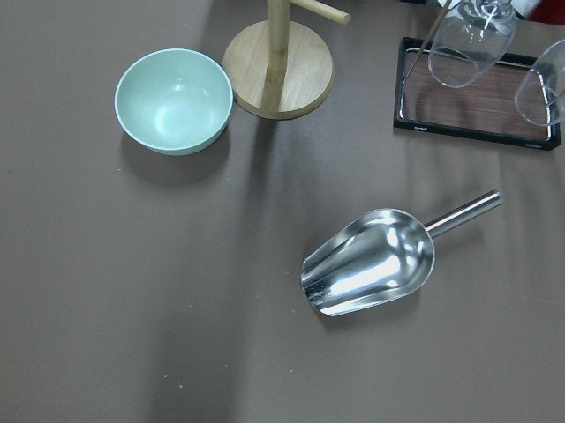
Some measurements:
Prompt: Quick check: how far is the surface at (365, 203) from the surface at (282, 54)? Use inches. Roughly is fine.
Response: 8 inches

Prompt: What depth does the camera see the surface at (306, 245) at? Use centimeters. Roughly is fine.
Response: 48 centimeters

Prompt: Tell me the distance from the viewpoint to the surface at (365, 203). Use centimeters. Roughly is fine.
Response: 50 centimeters

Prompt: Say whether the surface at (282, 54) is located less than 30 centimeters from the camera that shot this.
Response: no

